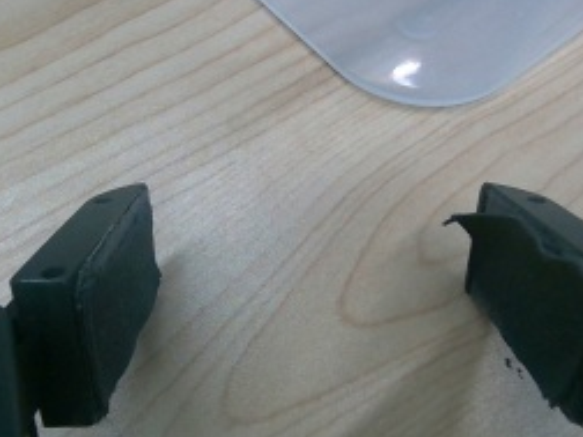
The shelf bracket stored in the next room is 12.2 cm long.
Q1. distance from camera to point (47, 114)?
A1. 0.126 metres

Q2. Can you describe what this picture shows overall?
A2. Two dark gripper fingers reach in from the lower left and right sides over a surface with a wood-grain pattern. At the top, part of a smooth, translucent-looking item with a rounded corner is visible. The space between the fingers is empty.

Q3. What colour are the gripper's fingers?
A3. They are a very dark, nearly black colour.

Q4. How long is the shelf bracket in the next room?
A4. 12.2 cm long

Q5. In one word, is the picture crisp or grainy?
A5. Grainy

Q6. Give the 3D distance separating the point at (447, 15) and point (167, 183).
A6. 0.093 metres

Q7. Tell me how far into the scene the point at (447, 15) sits, measured from the camera.
A7. 0.145 metres

